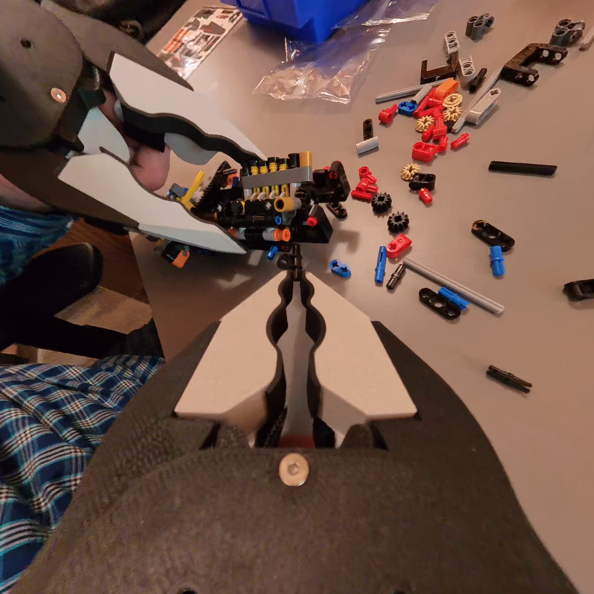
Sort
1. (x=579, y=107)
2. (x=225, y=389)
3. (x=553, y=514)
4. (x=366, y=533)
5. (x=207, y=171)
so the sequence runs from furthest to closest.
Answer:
(x=207, y=171) > (x=579, y=107) > (x=553, y=514) > (x=225, y=389) > (x=366, y=533)

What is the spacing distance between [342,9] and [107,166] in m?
0.29

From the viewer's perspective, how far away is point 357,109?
21.5cm

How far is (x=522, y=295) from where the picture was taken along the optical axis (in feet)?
0.42

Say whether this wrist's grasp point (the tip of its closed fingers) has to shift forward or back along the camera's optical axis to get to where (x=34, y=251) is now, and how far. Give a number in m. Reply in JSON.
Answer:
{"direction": "forward", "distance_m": 0.055}

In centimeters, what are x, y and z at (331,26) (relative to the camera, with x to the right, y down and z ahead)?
(3.6, -27.8, 25.6)

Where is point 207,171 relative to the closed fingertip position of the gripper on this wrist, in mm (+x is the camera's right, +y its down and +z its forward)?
(-95, -119, 112)

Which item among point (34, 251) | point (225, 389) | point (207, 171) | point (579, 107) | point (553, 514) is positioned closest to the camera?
point (225, 389)

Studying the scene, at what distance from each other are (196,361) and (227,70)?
0.41 meters

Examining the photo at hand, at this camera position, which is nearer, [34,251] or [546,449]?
[546,449]

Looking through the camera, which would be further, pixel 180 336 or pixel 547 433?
pixel 180 336

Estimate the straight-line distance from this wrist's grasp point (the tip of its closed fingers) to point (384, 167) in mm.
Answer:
109

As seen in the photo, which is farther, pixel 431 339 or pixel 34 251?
pixel 34 251

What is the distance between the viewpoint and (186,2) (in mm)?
476

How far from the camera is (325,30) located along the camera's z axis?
0.838ft

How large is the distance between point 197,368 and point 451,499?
0.221 feet

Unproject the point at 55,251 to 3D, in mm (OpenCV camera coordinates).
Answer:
(-281, -53, 289)

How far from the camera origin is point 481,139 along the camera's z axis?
16.4cm

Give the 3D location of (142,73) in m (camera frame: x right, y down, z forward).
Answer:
(-0.087, -0.126, 0.140)

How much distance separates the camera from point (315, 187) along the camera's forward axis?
0.505 feet

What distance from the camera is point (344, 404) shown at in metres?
0.07

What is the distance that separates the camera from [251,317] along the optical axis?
96 mm

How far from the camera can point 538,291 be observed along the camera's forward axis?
0.411 ft

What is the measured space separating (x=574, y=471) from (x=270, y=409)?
0.423 feet

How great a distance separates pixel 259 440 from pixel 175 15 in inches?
28.75

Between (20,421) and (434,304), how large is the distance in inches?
10.57

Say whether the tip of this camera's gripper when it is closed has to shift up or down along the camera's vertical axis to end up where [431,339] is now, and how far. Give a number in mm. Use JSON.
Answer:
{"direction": "down", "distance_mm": 38}
